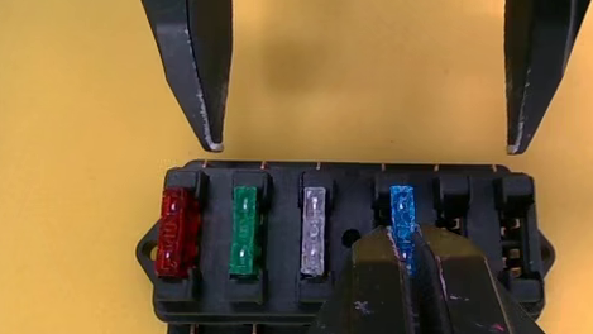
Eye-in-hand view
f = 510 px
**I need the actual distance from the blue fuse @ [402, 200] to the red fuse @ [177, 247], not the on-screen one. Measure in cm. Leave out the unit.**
5.3

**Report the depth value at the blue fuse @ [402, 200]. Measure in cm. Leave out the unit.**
11.7

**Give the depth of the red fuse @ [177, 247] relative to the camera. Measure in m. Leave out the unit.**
0.116

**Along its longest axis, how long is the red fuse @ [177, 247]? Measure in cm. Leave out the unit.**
2.1

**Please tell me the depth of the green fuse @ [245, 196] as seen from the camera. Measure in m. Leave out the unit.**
0.121

